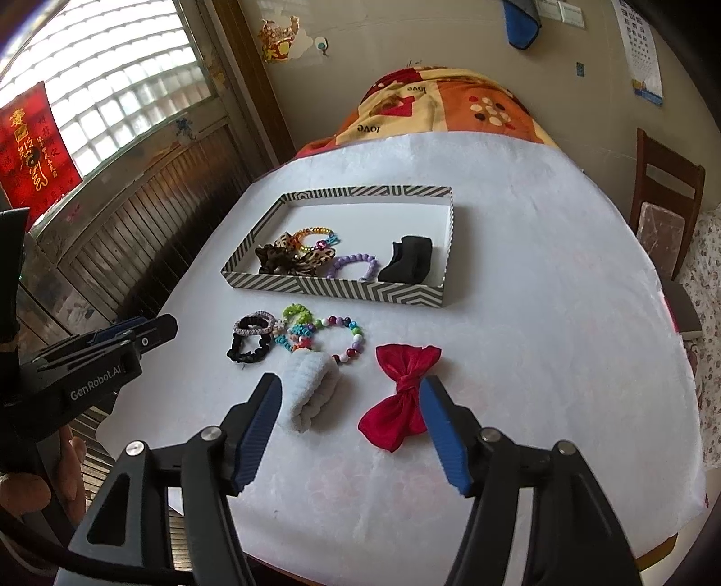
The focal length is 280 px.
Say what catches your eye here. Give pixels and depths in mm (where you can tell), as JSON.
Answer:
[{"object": "pale blue towelling band", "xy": [311, 392]}, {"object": "red bow", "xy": [401, 406], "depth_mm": 233}]

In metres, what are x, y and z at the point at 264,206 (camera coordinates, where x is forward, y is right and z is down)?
(0.567, -0.186, -0.224)

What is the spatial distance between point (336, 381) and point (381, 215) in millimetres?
292

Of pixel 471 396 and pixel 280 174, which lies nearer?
pixel 471 396

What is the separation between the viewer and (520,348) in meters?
0.249

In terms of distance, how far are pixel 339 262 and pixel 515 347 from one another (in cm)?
25.2

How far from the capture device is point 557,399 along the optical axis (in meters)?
0.204

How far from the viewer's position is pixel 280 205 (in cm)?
51.2

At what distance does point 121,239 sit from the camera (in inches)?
16.61

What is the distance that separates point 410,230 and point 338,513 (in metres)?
0.378

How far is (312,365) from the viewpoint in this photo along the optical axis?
0.254 meters

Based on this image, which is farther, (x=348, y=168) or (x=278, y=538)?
(x=348, y=168)

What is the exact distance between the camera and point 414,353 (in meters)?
0.261

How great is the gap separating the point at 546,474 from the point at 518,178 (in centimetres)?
53.4

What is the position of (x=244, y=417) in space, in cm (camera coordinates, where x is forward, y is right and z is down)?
(8.5, -3.5, 3.8)

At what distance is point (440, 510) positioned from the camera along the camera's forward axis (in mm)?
178

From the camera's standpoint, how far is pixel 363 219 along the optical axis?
0.445 metres

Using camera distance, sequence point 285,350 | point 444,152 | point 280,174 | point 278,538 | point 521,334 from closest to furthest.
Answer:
point 278,538 → point 521,334 → point 285,350 → point 444,152 → point 280,174
